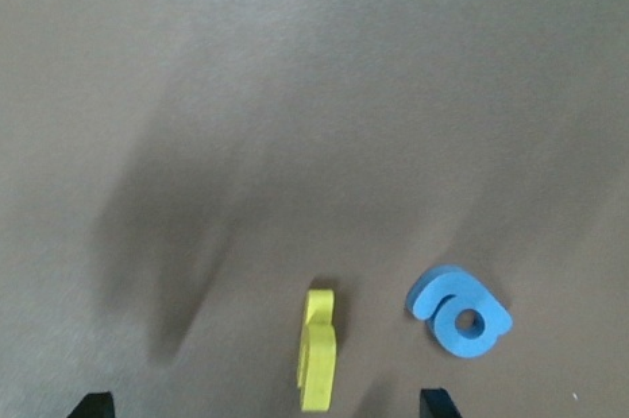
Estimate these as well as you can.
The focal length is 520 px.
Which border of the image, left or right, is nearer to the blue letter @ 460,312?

right

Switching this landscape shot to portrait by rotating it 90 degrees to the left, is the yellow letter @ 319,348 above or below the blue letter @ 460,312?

below

